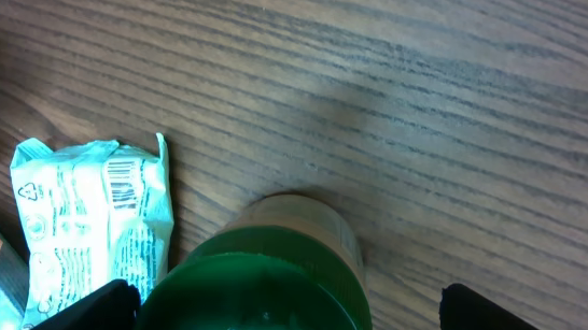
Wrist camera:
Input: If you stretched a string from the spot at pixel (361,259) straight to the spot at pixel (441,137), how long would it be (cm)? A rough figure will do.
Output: Roughly 7 cm
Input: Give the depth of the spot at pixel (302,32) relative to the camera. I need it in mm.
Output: Roughly 162 mm
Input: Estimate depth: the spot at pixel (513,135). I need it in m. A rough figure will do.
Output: Roughly 0.15 m
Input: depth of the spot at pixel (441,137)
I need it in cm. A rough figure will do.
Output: Roughly 16 cm
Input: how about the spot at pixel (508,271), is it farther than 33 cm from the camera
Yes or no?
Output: No
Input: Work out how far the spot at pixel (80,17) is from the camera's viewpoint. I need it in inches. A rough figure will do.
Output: Roughly 7 in
